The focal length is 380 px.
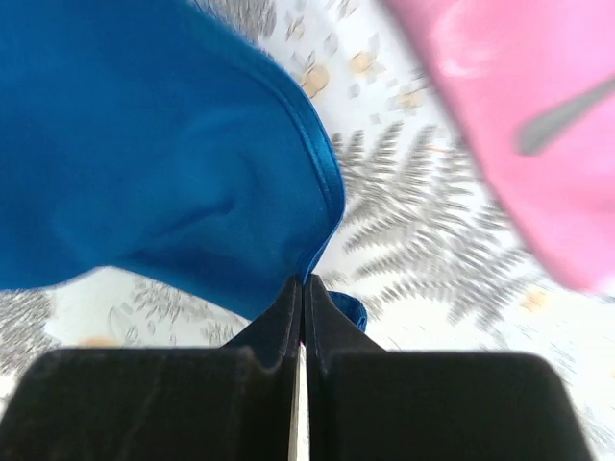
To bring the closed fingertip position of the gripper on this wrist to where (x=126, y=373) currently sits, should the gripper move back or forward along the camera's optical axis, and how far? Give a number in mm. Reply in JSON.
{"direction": "back", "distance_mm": 117}

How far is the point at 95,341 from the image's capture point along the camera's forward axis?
9.39 inches

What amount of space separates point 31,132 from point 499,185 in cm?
24.4

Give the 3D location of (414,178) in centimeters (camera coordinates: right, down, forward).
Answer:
(5.9, -3.1, 20.9)

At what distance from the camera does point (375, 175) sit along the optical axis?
20.8cm

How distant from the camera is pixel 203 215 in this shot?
19.0cm

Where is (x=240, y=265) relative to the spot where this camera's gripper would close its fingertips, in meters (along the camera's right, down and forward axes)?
(-0.033, -0.003, 0.043)

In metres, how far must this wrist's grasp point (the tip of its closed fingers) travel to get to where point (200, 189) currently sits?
0.077

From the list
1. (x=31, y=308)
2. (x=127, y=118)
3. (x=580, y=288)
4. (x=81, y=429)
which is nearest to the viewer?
(x=81, y=429)

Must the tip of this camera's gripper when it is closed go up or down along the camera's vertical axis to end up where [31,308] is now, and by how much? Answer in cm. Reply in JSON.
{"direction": "down", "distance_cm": 2.7}

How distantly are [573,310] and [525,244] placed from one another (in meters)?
0.057

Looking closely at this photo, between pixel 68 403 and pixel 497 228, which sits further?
pixel 497 228

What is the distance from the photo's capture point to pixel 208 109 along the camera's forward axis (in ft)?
0.594

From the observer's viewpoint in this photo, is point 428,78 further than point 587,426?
No

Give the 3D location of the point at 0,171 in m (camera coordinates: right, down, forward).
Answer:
(-0.155, -0.032, 0.189)

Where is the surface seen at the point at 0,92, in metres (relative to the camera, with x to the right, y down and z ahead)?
(-0.150, -0.069, 0.182)

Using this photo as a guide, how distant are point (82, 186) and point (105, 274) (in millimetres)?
61

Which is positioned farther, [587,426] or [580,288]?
[587,426]

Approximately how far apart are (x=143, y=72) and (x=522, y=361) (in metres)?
0.195

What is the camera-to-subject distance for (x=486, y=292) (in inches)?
8.91

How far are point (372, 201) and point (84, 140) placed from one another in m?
0.153

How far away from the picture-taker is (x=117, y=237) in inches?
7.52

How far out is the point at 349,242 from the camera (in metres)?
0.219

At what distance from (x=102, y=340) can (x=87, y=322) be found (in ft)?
0.048

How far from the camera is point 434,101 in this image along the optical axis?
197 millimetres

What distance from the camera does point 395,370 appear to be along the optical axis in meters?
0.032

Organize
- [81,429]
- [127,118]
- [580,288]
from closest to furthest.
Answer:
[81,429]
[127,118]
[580,288]
